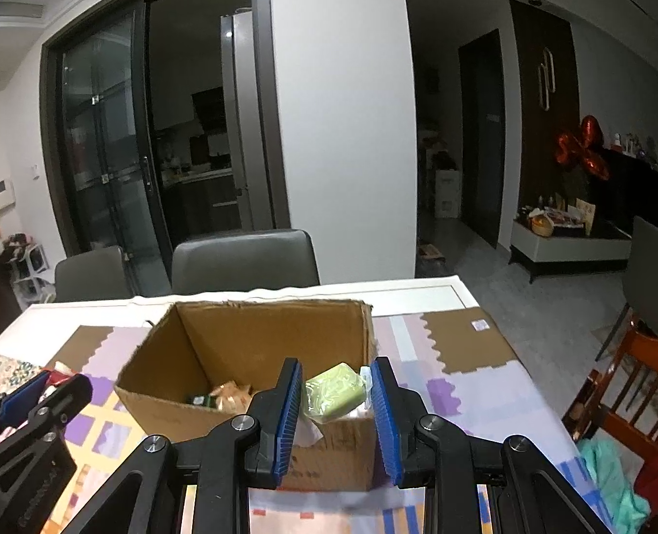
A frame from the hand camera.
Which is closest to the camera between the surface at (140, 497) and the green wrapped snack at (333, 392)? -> The surface at (140, 497)
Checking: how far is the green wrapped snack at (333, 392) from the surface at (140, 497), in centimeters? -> 8.4 cm
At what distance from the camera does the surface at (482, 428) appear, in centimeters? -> 29.5 cm
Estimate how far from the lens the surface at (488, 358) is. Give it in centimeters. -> 40.3 cm
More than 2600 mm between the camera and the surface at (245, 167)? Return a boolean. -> False
